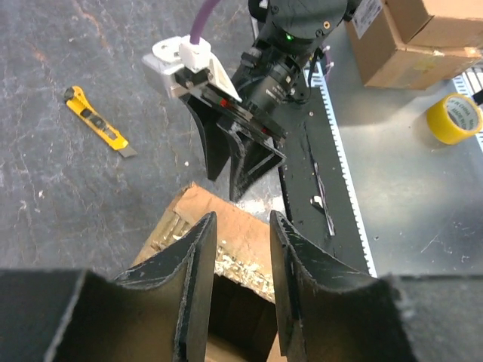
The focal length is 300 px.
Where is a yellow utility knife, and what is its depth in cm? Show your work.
Location: (74, 98)
Endpoints: (67, 89), (127, 157)
Span in pixels = √((127 - 67)² + (157 - 89)²) = 91 px
Real span ≈ 14.3 cm
Distance = focal length · real span / span in pixels = 300 · 14.3 / 91 = 47.1 cm
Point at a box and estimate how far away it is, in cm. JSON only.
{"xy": [389, 63], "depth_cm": 54.1}
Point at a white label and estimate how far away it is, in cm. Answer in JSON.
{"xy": [359, 22], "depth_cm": 60.1}
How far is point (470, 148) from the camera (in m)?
0.623
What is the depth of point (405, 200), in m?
0.539
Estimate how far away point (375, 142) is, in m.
0.567
